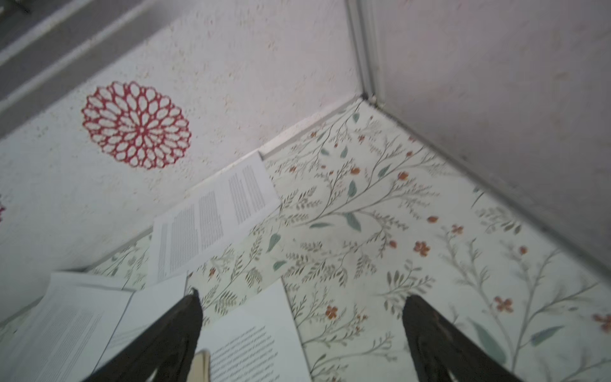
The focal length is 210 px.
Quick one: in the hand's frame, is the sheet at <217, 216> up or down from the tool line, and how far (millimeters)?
Shift 161 mm down.
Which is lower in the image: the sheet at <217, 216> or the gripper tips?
In the image, the gripper tips appear lower than the sheet at <217, 216>.
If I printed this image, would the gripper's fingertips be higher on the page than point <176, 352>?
Yes.
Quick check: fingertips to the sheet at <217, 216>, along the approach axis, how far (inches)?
Roughly 12 in.
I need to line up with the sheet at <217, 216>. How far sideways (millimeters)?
171 mm left, roughly.
